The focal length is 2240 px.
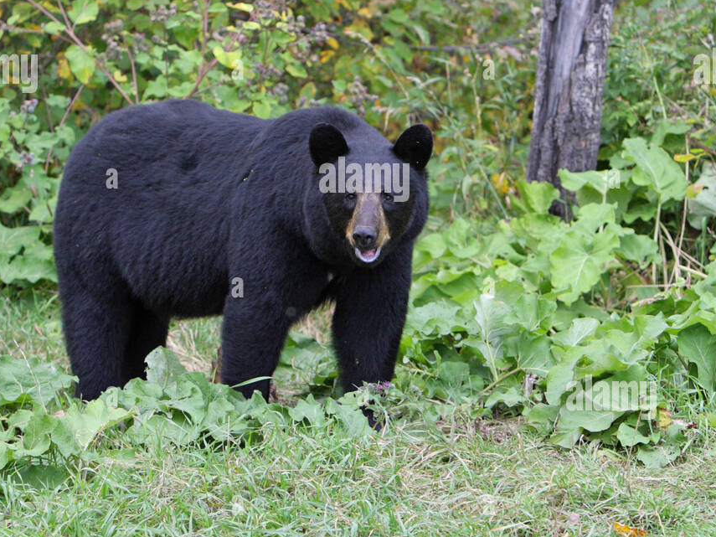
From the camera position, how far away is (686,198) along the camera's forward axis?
12068 mm

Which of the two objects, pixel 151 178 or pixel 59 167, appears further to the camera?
pixel 59 167

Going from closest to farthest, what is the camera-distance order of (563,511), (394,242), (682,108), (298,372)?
(563,511), (394,242), (298,372), (682,108)

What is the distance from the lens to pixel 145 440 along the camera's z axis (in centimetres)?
828

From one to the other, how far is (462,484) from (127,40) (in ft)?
19.9

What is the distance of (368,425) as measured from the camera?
8.81 meters

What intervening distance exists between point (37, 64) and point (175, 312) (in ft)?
13.2

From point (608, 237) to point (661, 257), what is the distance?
2.93 ft

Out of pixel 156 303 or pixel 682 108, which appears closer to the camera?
pixel 156 303

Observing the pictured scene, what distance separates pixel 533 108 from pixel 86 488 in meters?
6.25

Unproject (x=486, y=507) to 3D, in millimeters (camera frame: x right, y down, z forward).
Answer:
(420, 782, 7354)

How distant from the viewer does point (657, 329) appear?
29.9 feet

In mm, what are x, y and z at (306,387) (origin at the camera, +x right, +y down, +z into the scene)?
(-239, 557, 10492)

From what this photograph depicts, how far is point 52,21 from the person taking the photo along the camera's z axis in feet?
43.8

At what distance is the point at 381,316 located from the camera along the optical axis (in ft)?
29.9

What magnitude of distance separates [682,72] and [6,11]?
13.6ft

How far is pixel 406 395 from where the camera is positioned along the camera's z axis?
928 cm

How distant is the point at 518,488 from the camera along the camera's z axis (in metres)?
7.70

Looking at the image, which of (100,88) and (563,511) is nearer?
(563,511)

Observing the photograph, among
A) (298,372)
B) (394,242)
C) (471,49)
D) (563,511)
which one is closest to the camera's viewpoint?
(563,511)

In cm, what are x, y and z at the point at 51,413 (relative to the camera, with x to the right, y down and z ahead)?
(-123, 58, 903)

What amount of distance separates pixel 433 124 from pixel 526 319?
6.51 meters

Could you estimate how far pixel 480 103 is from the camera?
47.5 feet
